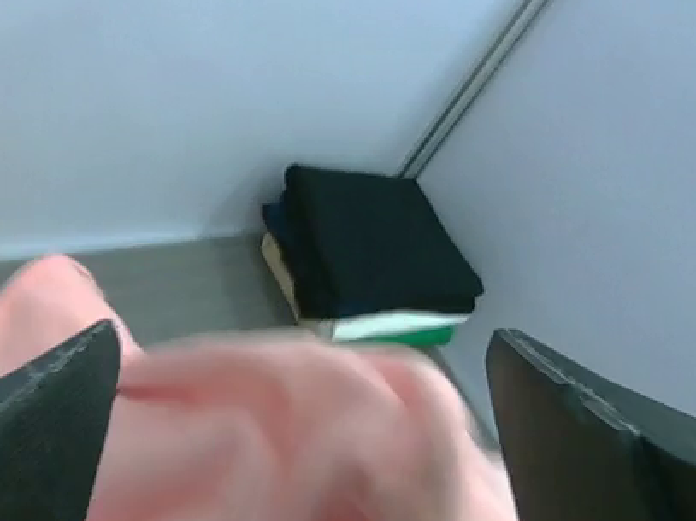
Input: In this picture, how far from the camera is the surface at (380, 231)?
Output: ~88.2 centimetres.
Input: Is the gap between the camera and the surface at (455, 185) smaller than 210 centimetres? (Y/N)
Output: Y.
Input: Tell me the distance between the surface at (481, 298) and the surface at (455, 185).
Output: ~17.9 centimetres.
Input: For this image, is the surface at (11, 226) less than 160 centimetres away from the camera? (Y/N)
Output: Y.
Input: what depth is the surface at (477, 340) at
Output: ~104.9 centimetres.
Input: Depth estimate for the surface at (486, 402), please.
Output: ~99.0 centimetres.
